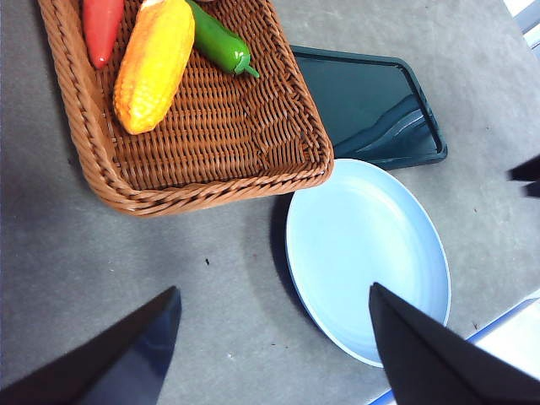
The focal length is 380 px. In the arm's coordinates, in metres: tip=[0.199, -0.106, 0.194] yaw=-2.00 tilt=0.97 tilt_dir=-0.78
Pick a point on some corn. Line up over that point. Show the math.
Corn: at (153, 63)
Going straight down, the gripper lands at: (157, 365)
Gap right in the picture ≈ -0.048 m
Gap up in the picture ≈ 0.195 m
Picture right, in the arm's axes = (cos(yaw), sin(yaw)) = (cos(-2.00), sin(-2.00)) = (-0.416, -0.909)
Picture up, in the arm's axes = (-sin(yaw), cos(yaw)) = (0.909, -0.416)
Move = gap right · picture right + gap up · picture up = -0.048 · (-0.416, -0.909) + 0.195 · (0.909, -0.416) = (0.197, -0.037) m
Target = tip + move = (0.199, -0.106) + (0.197, -0.037) = (0.396, -0.143) m
Length of the move = √(0.197² + (-0.037)²) = 0.200 m
Lined up already (within 0.02 m)? 0.200 ≥ 0.02, so no
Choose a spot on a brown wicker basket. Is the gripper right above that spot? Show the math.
Brown wicker basket: at (220, 143)
Going straight down, the gripper lands at: (157, 365)
Gap right in the picture ≈ 0.022 m
Gap up in the picture ≈ 0.184 m
Picture right, in the arm's axes = (cos(yaw), sin(yaw)) = (cos(-2.00), sin(-2.00)) = (-0.416, -0.909)
Picture up, in the arm's axes = (-sin(yaw), cos(yaw)) = (0.909, -0.416)
Move = gap right · picture right + gap up · picture up = 0.022 · (-0.416, -0.909) + 0.184 · (0.909, -0.416) = (0.158, -0.097) m
Target = tip + move = (0.199, -0.106) + (0.158, -0.097) = (0.357, -0.203) m
Length of the move = √(0.158² + (-0.097)²) = 0.185 m
Lined up (within 0.02 m)? 0.185 ≥ 0.02, so no
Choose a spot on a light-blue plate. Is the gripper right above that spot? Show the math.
Light-blue plate: at (367, 254)
Going straight down, the gripper lands at: (157, 365)
Gap right in the picture ≈ 0.196 m
Gap up in the picture ≈ 0.117 m
Picture right, in the arm's axes = (cos(yaw), sin(yaw)) = (cos(-2.00), sin(-2.00)) = (-0.416, -0.909)
Picture up, in the arm's axes = (-sin(yaw), cos(yaw)) = (0.909, -0.416)
Move = gap right · picture right + gap up · picture up = 0.196 · (-0.416, -0.909) + 0.117 · (0.909, -0.416) = (0.025, -0.227) m
Target = tip + move = (0.199, -0.106) + (0.025, -0.227) = (0.224, -0.333) m
Length of the move = √(0.025² + (-0.227)²) = 0.228 m
Lined up (within 0.02 m)? 0.228 ≥ 0.02, so no
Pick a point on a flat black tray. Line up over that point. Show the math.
Flat black tray: at (371, 101)
Going straight down, the gripper lands at: (157, 365)
Gap right in the picture ≈ 0.220 m
Gap up in the picture ≈ 0.328 m
Picture right, in the arm's axes = (cos(yaw), sin(yaw)) = (cos(-2.00), sin(-2.00)) = (-0.416, -0.909)
Picture up, in the arm's axes = (-sin(yaw), cos(yaw)) = (0.909, -0.416)
Move = gap right · picture right + gap up · picture up = 0.220 · (-0.416, -0.909) + 0.328 · (0.909, -0.416) = (0.207, -0.336) m
Target = tip + move = (0.199, -0.106) + (0.207, -0.336) = (0.406, -0.442) m
Length of the move = √(0.207² + (-0.336)²) = 0.395 m
Lined up already (within 0.02 m)? 0.395 ≥ 0.02, so no
